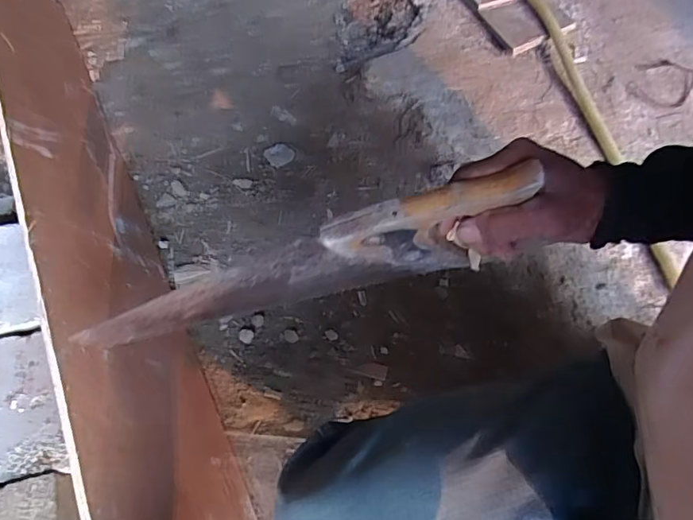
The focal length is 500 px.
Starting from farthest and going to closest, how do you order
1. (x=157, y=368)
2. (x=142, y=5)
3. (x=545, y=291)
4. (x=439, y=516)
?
(x=142, y=5)
(x=545, y=291)
(x=157, y=368)
(x=439, y=516)

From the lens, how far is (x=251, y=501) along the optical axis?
67.1 centimetres

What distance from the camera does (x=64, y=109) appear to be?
0.952 meters

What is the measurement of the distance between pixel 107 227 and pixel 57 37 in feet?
2.297

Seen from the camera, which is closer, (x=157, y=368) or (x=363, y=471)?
(x=363, y=471)

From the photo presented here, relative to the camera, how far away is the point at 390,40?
3.621ft

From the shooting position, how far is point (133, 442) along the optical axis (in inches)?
21.93

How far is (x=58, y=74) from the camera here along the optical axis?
40.47 inches

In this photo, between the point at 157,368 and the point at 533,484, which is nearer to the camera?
the point at 533,484

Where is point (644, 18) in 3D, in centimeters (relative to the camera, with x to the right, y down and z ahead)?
(62.6, -50.7, 109.1)

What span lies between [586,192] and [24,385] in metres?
0.722

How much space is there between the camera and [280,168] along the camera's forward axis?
0.963 m

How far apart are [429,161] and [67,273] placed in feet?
1.985

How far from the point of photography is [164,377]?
0.676 meters

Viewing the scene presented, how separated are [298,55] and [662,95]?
2.428 feet

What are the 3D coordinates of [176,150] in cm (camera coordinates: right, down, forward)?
(-34.9, -22.5, 101.8)

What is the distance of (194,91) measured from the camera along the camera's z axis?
3.586 ft

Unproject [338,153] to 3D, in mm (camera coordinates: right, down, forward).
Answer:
(-15, -207, 984)

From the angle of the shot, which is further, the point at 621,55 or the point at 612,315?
the point at 621,55

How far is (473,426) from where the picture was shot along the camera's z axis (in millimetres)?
415

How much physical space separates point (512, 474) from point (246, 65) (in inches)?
39.99

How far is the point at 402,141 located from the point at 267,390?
0.509 meters

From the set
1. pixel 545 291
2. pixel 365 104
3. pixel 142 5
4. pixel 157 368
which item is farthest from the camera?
pixel 142 5
